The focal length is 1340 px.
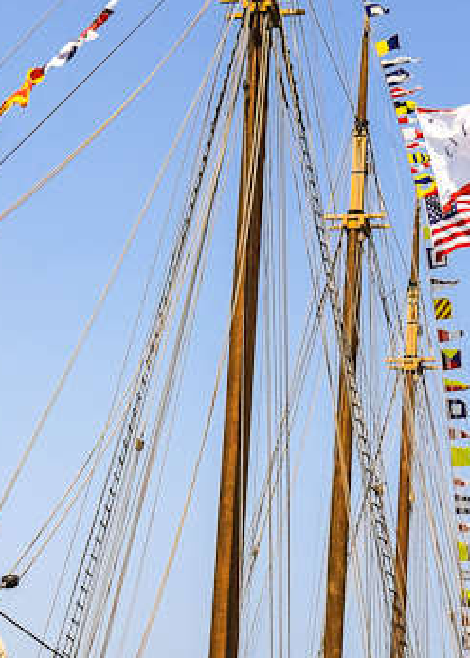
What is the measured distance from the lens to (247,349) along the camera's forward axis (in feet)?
68.7

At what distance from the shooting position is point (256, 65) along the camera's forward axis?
22.2 m

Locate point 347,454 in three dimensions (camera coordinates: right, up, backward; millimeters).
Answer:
(2350, -2621, -28170)

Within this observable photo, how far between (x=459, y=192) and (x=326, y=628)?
9459 millimetres

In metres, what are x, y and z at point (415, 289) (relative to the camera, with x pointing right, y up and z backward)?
(5.35, 1.14, -40.78)

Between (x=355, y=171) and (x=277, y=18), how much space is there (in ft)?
30.3

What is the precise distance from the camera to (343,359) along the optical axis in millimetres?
24644

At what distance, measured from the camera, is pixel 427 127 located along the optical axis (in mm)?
23890

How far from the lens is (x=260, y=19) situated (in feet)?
74.1

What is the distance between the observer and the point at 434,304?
3184cm

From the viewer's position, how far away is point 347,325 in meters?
28.9

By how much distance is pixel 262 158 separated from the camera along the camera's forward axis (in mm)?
21962

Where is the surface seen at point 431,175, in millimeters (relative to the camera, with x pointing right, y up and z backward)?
(3518, 2739, -25055)

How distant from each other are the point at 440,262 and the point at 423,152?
497cm

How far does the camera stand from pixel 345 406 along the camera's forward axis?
89.7 ft
